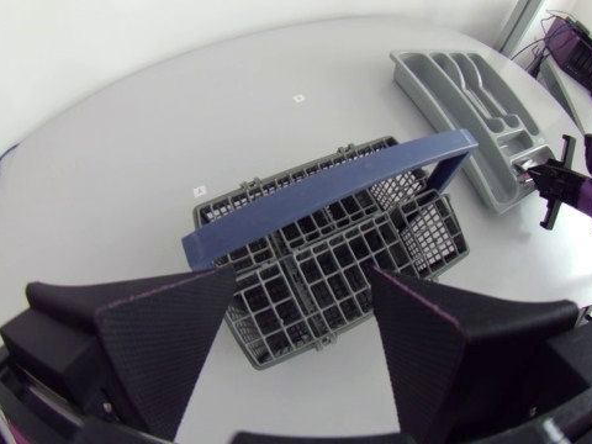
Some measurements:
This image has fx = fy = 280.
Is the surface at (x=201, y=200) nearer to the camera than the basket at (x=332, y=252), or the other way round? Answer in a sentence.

That's the basket at (x=332, y=252).

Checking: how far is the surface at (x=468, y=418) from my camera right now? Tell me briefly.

Depth: 3.9 centimetres.

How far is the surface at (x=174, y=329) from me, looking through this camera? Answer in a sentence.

The depth is 6.9 centimetres.

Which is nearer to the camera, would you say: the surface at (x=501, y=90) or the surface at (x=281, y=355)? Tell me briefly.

The surface at (x=281, y=355), I think.

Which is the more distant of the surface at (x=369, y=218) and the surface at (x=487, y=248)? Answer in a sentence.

The surface at (x=487, y=248) is deeper.

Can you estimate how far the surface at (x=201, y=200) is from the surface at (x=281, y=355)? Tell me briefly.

Around 25.3 centimetres, point to point.

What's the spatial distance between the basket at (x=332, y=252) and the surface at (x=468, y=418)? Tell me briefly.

Estimated: 18.1 centimetres.

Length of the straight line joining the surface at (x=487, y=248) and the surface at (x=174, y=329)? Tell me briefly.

Around 43.0 centimetres, point to point.

